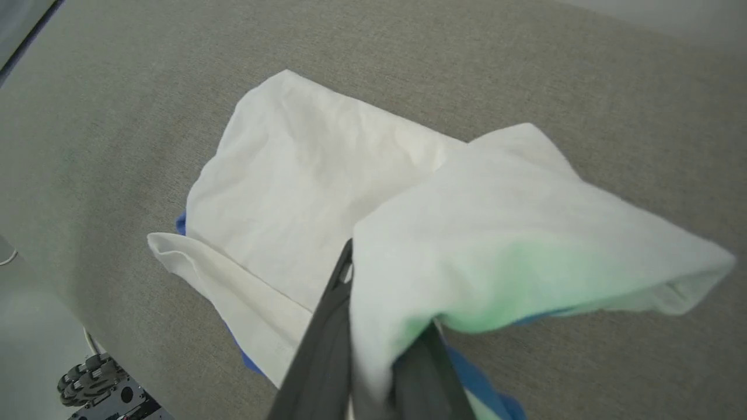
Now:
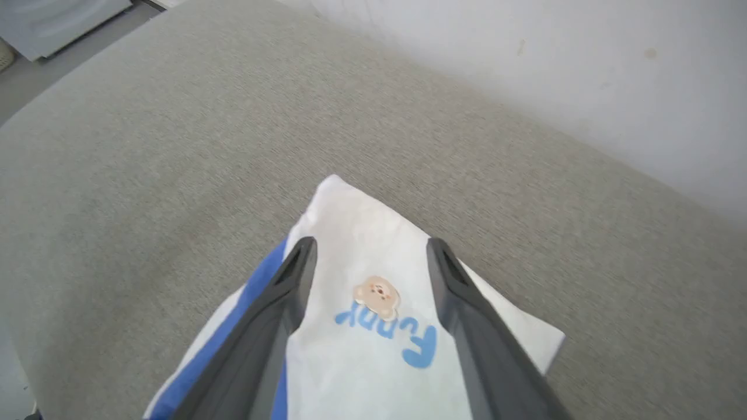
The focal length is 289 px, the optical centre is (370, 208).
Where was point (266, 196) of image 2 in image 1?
[203, 100]
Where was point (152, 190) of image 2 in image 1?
[111, 125]
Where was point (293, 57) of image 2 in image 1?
out of view
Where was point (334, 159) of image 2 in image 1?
[254, 53]
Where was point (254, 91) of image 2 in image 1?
[176, 18]
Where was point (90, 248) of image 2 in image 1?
[78, 186]
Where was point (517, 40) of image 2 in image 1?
out of view
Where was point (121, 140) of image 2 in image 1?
[77, 96]
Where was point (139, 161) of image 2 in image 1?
[96, 107]
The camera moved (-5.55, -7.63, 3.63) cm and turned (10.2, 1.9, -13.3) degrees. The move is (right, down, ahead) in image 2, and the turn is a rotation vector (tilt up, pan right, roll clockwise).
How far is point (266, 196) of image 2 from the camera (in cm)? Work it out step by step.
In image 1: (203, 100)
Lens distortion: small
Corrected for the turn = (203, 100) rotated by (-10.2, -1.9, 13.3) degrees = (223, 119)
Disparity in y = 119 - 196 = -77 px
Pixels from centre = 119 - 208 = -89 px
Depth = (focal length * move down - pixels from centre * move ahead) / disparity = (289 * (-7.63) - (-89) * 3.63) / (-77) = (-2205.07 - (-323.07)) / (-77) = -1882 / (-77) = 24.4 cm
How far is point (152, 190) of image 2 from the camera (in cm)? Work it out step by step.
In image 1: (111, 125)
Lens distortion: too large to triangulate
Depth by eye: about 25.4 cm
